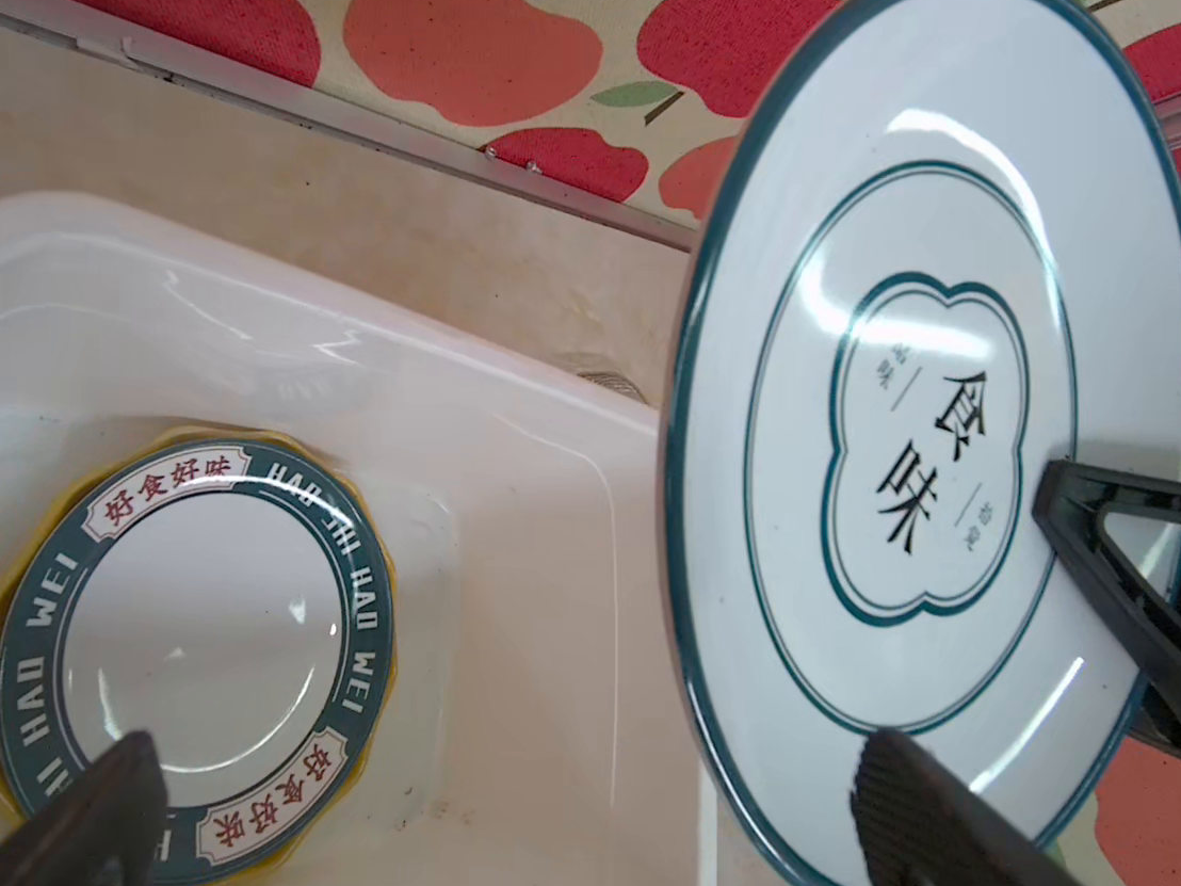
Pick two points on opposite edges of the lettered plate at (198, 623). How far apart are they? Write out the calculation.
Actual span ~ 17.6 cm
Opposite edges: (31, 559), (365, 746)
Apparent span = sqrt((365 - 31)**2 + (746 - 559)**2) = 383 px
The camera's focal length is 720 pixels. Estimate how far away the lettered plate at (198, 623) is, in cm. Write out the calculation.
Distance = focal length * actual span / apparent span = 720 * 17.6 / 383 = 33.1 cm
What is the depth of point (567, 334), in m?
0.595
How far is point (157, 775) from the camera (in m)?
0.096
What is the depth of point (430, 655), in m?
0.441
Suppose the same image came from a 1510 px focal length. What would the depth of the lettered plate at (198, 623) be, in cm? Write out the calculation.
Distance = focal length * actual span / apparent span = 1510 * 17.6 / 383 = 69.4 cm
